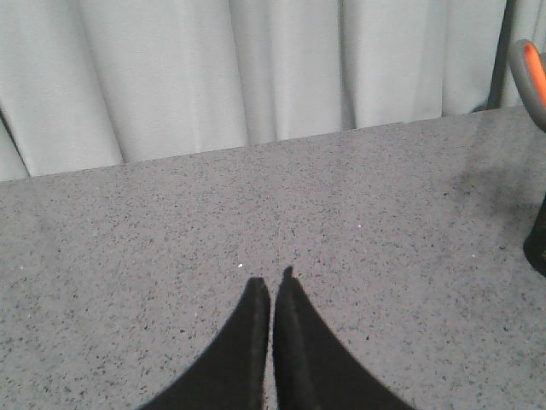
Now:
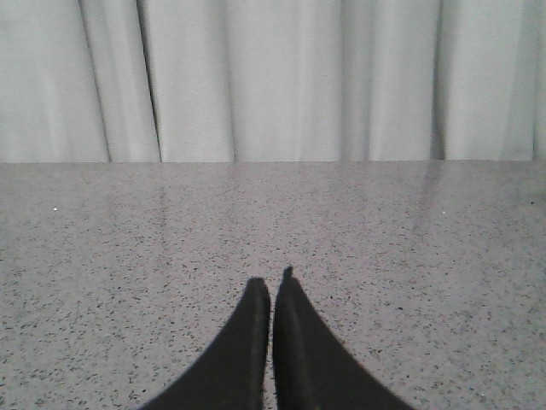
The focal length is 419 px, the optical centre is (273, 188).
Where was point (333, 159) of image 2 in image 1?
[239, 144]
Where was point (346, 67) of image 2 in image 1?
[240, 39]
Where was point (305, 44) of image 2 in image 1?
[185, 22]
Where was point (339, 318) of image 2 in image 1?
out of view
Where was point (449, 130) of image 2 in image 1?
[359, 98]
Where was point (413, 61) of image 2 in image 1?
[315, 26]
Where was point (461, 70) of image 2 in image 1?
[368, 32]
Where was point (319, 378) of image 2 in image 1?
on the gripper
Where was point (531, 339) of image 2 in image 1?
out of view
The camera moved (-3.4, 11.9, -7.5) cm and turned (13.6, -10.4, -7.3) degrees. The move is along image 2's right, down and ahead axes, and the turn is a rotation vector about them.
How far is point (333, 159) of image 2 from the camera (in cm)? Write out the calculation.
Same point in image 1: (239, 144)
Lens distortion: small
Corrected for the turn = (239, 144) rotated by (-13.6, 10.4, 7.3) degrees = (315, 245)
Disparity in y = 245 − 159 = 86 px
Pixels from centre = 245 − 188 = 57 px
Depth = (focal length × move down − pixels from centre × move ahead) / disparity = (419 × 11.9 − 57 × (-7.5)) / 86 = (4986.1 − (-427.5)) / 86 = 5413.6 / 86 = 62.9 cm
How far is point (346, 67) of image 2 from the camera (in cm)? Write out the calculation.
Same point in image 1: (240, 39)
Lens distortion: small
Corrected for the turn = (240, 39) rotated by (-13.6, 10.4, 7.3) degrees = (328, 146)
Disparity in y = 146 − 67 = 79 px
Pixels from centre = 146 − 188 = -42 px
Depth = (focal length × move down − pixels from centre × move ahead) / disparity = (419 × 11.9 − (-42) × (-7.5)) / 79 = (4986.1 − 315) / 79 = 4671.1 / 79 = 59.1 cm
